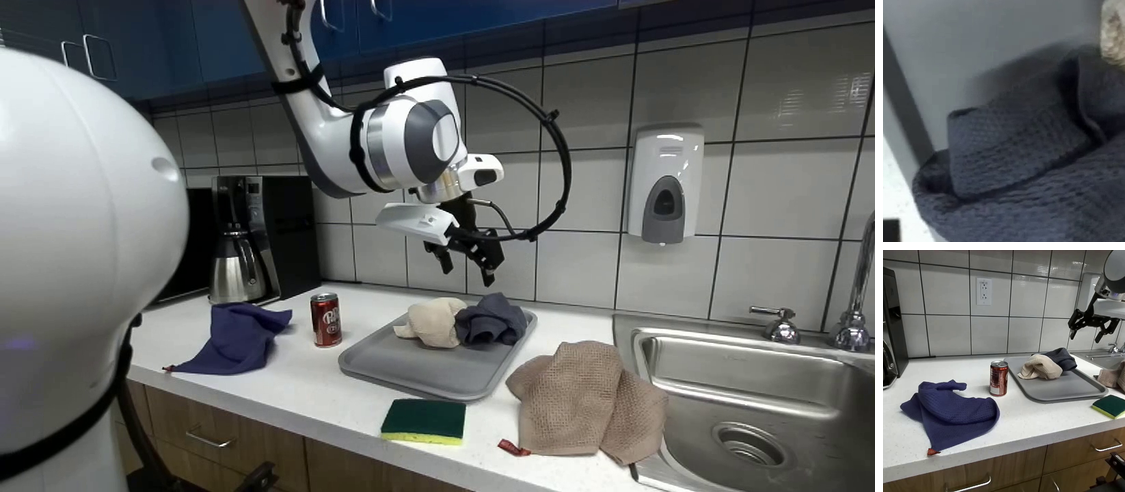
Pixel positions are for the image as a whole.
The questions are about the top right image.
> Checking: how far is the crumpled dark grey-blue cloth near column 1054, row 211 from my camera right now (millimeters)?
approx. 282 mm
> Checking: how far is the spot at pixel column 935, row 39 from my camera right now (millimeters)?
approx. 302 mm
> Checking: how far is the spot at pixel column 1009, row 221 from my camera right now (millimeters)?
approx. 287 mm
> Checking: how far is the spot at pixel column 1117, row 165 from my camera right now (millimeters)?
approx. 290 mm
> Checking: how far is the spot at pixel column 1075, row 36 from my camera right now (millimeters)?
approx. 313 mm
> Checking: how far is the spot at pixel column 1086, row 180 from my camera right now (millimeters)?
approx. 286 mm
